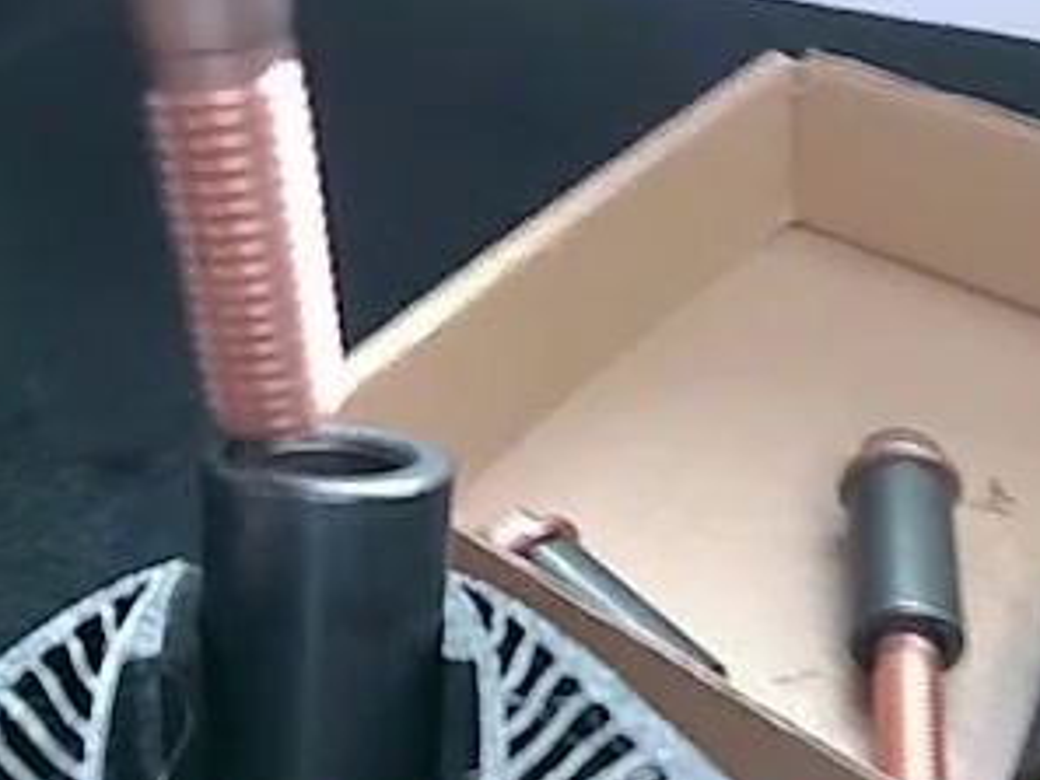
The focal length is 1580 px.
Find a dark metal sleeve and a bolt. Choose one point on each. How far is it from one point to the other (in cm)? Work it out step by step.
Dark metal sleeve: pixel (330, 522), depth ≈ 11.6 cm
Bolt: pixel (898, 487), depth ≈ 27.5 cm
Difference across the image ≈ 9.7 cm
Depth difference = 27.5 - 11.6 = 15.9 cm
Distance = sqrt(difference across the image^2 + depth difference^2) = sqrt(9.7^2 + 15.9^2) = 18.6 cm
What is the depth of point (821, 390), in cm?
31.9
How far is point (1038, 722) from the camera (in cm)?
23.9
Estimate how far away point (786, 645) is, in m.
0.27
